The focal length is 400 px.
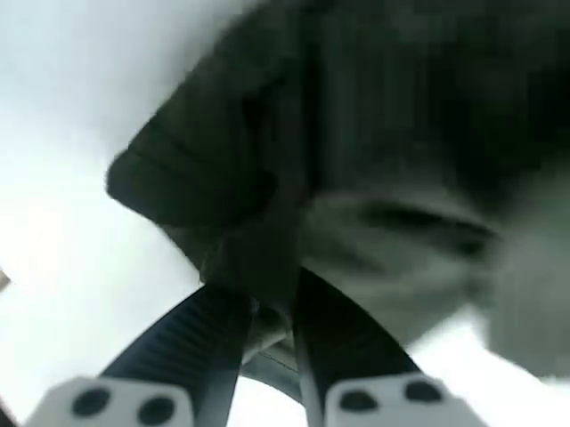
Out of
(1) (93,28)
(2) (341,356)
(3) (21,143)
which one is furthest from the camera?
(3) (21,143)

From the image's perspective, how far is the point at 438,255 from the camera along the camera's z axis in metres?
0.143

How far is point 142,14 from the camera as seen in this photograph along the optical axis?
0.116m

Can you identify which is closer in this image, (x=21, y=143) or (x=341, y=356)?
(x=341, y=356)

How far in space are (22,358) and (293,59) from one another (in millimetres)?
192

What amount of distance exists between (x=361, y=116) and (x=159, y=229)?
0.087m

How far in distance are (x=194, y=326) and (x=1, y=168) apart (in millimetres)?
102

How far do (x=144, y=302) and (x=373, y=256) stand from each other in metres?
0.101

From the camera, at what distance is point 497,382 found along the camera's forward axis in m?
0.191

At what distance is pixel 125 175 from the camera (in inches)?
5.40

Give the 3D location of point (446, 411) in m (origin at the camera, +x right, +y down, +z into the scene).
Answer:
(0.026, 0.034, 0.070)

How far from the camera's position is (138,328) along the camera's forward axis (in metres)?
0.182

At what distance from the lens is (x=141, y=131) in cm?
13.3

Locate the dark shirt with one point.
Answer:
(383, 124)

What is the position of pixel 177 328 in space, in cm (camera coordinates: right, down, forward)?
(-2.8, 2.8, 9.8)

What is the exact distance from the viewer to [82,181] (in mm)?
146

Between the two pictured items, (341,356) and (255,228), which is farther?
(255,228)

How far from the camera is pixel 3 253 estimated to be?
6.45 inches
